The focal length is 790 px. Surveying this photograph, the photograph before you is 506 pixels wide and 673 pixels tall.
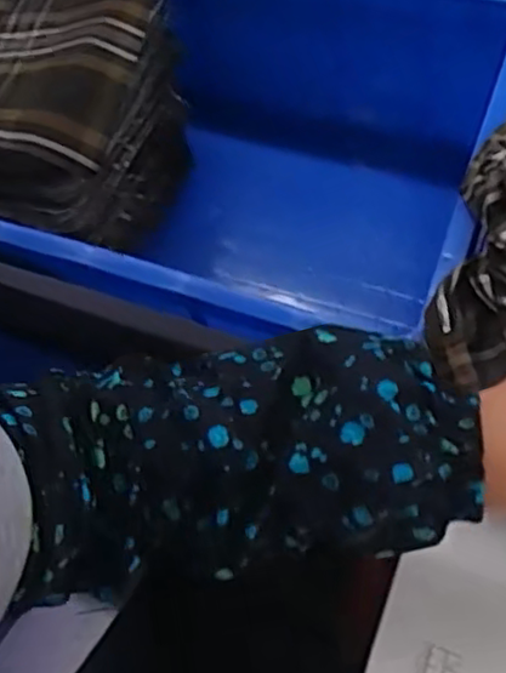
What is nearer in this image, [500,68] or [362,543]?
[362,543]

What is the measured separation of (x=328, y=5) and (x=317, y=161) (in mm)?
167

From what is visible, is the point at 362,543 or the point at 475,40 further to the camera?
the point at 475,40

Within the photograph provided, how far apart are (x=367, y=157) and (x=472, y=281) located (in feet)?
1.080

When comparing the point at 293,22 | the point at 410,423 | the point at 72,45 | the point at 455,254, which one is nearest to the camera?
the point at 410,423

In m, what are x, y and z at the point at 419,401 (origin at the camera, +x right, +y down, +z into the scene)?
(0.076, 0.030, 0.368)

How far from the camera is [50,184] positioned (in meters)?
0.632

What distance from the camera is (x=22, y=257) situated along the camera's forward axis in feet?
1.986

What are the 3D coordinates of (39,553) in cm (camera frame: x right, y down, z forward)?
(-9.5, 9.6, 35.4)

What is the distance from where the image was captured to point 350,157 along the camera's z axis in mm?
809

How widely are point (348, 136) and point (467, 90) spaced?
0.417 ft

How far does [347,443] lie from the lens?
358 mm

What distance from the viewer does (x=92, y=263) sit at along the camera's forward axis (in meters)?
0.577

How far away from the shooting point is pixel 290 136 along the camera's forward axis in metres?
0.806

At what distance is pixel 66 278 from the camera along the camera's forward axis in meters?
0.605

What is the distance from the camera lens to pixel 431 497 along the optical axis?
1.179 feet

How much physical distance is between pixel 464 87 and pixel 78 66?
35.2 centimetres

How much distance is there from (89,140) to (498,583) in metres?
0.430

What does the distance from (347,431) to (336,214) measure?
47.3cm

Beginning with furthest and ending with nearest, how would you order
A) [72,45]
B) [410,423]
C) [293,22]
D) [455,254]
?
[293,22] → [72,45] → [455,254] → [410,423]

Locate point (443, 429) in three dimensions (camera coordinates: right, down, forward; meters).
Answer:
(0.086, 0.042, 0.362)

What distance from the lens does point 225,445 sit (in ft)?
1.213

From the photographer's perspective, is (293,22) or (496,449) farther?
(293,22)
